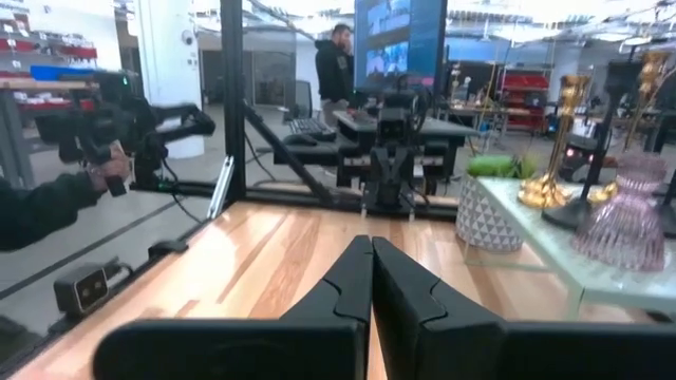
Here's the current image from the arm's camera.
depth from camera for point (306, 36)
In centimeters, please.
441.9 centimeters
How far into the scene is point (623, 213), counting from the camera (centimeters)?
29.4 centimeters
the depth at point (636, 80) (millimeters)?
326 millimeters
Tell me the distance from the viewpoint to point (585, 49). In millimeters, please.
4402 millimeters
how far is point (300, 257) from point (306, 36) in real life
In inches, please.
173.0 inches
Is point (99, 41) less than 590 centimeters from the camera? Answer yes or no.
yes
